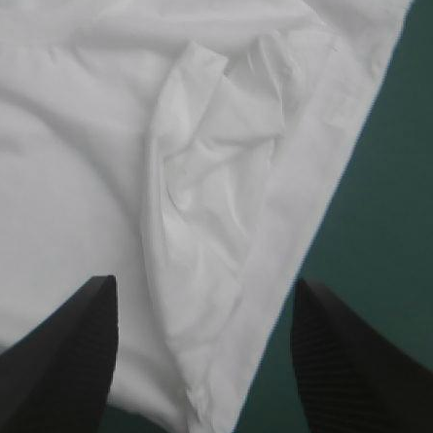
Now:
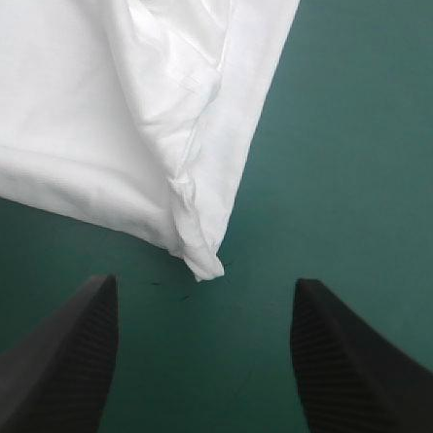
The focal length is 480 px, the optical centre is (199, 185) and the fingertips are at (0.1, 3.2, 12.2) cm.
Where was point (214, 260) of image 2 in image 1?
out of view
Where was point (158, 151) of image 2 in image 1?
[179, 363]
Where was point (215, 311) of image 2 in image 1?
out of view
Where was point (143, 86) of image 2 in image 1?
[170, 303]
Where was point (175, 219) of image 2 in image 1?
[189, 425]
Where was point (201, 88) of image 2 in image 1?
[225, 303]
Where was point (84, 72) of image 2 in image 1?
[118, 261]
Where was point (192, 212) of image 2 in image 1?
[204, 423]
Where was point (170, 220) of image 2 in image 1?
[184, 421]
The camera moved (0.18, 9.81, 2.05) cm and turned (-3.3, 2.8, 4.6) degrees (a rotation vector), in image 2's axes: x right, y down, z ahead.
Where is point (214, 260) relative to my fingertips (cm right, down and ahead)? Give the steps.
In image 1: out of view, so can't triangulate
Estimated depth ≈ 27.0 cm
Right of the camera = (x − centre x) × depth / focal length = (214 − 199) × 27.0 / 480 = 0.8 cm
Down from the camera = (y − centre y) × depth / focal length = (260 − 185) × 27.0 / 480 = 4.2 cm
From the fingertips = (right, down, depth) − fingertips = (0.8, 4.2, 27.0) − (0.1, 3.2, 12.2) = (0.7, 1.0, 14.8) cm
If I closed now, would that point be between the fingertips? no
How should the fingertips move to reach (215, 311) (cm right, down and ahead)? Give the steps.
In image 1: out of view, so can't triangulate
Estimated depth ≈ 28.7 cm
Right of the camera = (x − centre x) × depth / focal length = (215 − 199) × 28.7 / 480 = 1.0 cm
Down from the camera = (y − centre y) × depth / focal length = (311 − 185) × 28.7 / 480 = 7.5 cm
From the fingertips = (right, down, depth) − fingertips = (1.0, 7.5, 28.7) − (0.1, 3.2, 12.2) = (0.9, 4.3, 16.5) cm
If I closed now, would that point be between the fingertips? no
